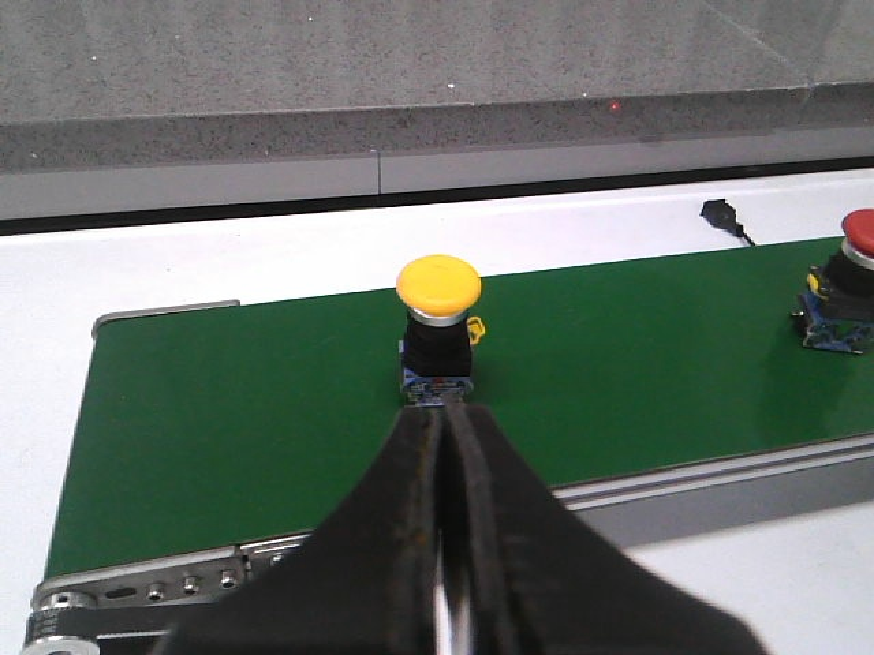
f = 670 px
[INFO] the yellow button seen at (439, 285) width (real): 3.8 cm
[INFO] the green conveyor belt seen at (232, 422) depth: 32.8 cm
